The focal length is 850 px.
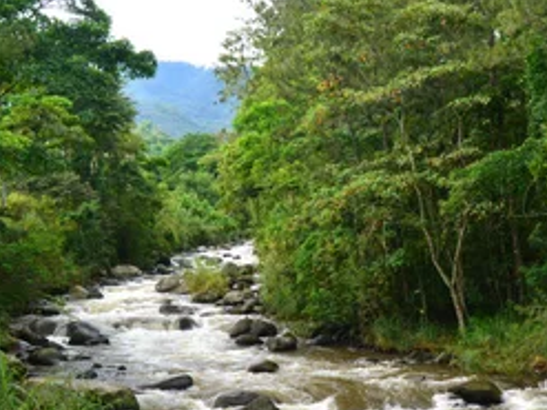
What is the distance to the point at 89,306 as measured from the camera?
21.6 metres

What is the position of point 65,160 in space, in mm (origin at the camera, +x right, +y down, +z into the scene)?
(-6117, -1274, 25517)

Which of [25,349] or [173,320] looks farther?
[173,320]

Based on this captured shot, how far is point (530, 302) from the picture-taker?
14097 millimetres

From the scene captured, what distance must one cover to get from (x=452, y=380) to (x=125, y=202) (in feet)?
60.9

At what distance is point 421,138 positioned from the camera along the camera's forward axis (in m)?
15.0

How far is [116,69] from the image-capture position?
30164 millimetres

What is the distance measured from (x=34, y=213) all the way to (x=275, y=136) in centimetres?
624

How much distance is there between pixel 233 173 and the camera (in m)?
25.6

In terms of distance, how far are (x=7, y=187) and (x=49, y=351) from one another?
9.02 m

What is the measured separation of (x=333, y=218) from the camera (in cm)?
1576

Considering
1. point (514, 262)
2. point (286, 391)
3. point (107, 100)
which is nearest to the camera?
point (286, 391)

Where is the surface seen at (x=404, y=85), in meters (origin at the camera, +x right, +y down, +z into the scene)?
(2.15, -1.95, 13.93)

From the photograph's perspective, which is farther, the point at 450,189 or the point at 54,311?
the point at 54,311

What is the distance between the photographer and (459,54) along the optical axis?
1460 cm

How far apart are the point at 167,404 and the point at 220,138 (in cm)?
3032

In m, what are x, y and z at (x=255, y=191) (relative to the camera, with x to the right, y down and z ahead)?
(-0.53, -0.39, 26.52)

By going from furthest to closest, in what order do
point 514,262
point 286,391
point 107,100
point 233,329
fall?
1. point 107,100
2. point 233,329
3. point 514,262
4. point 286,391

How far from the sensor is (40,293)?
791 inches

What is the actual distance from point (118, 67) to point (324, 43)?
17547mm

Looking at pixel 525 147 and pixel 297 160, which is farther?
pixel 297 160

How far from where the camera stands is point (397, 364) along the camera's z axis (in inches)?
556

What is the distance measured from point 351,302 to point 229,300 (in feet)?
20.0
